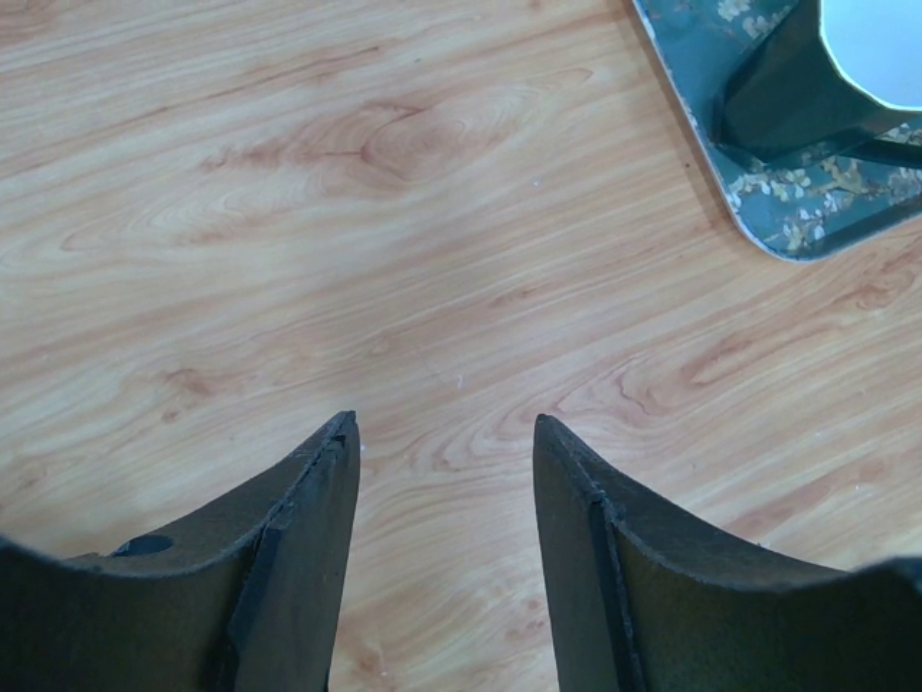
**Relative to the mug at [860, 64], which way, left or right in the camera view, is the gripper's sideways misalignment?**
left

**If the image is split into two equal columns numbered 0 and 1 from the right, which holds the mug, column 1 or column 0?**
column 0

